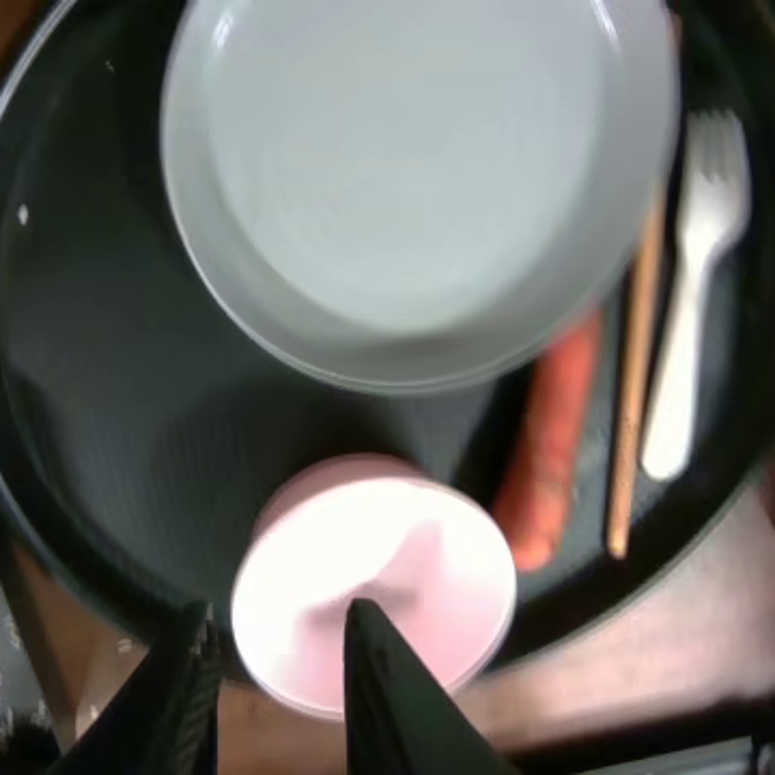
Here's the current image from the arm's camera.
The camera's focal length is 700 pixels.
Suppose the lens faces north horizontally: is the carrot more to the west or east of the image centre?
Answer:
East.
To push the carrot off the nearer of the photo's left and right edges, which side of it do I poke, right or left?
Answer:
Left.
